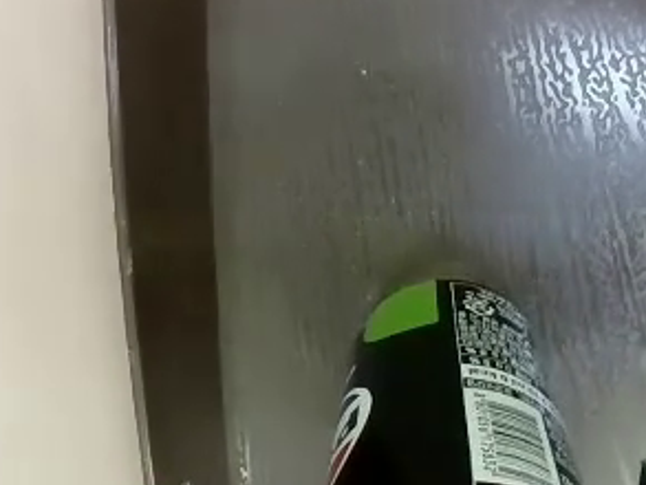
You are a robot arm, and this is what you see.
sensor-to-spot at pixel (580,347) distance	217 mm
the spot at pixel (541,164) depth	202 mm
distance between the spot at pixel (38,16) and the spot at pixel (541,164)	141 mm
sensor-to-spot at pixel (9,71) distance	209 mm
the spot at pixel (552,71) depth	194 mm
